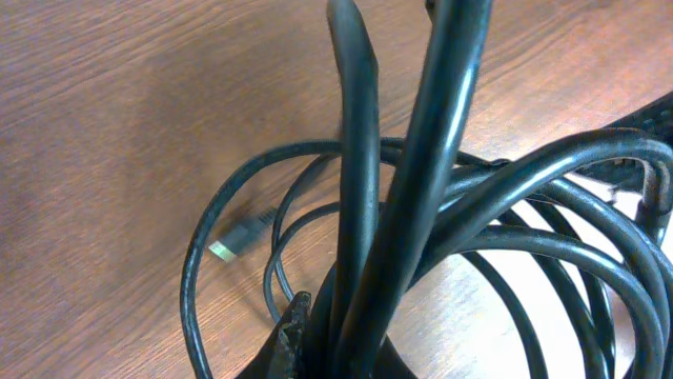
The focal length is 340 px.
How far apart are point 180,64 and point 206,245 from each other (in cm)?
14.3

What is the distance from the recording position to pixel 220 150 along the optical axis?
264 millimetres

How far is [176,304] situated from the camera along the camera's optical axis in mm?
240

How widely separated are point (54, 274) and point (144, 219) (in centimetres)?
6.5

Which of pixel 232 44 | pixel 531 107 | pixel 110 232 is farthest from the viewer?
pixel 531 107

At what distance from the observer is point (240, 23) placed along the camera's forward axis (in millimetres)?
284

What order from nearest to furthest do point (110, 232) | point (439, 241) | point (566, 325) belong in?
1. point (439, 241)
2. point (110, 232)
3. point (566, 325)

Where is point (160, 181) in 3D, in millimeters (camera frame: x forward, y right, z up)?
(251, -131, 6)

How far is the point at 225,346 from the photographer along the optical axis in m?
0.24

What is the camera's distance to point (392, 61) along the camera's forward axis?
0.31 metres

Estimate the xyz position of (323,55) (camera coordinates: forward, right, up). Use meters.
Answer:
(0.296, -0.012, 0.117)

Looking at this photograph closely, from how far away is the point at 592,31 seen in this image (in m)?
0.37

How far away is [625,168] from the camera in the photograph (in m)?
0.15

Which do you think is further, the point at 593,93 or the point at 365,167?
the point at 593,93

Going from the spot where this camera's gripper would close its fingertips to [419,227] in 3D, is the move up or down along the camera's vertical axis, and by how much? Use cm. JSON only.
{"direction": "up", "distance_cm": 2.8}

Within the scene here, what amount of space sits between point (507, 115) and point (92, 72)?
0.36 metres

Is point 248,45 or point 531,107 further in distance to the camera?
point 531,107

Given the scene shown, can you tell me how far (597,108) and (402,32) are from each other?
8.92 inches

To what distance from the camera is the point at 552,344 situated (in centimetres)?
30.1

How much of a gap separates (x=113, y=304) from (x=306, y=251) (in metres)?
0.14

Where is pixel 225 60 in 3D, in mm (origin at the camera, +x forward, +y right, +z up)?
(276, -91, 105)

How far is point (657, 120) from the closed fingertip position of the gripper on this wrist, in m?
0.17

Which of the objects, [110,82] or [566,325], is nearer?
[110,82]

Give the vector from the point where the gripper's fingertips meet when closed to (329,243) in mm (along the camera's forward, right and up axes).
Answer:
(176, -5, -9)

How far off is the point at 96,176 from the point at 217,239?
0.315ft

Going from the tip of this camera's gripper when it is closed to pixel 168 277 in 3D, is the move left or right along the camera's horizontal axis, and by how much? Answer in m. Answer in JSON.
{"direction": "left", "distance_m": 0.119}

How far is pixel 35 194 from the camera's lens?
0.761 feet
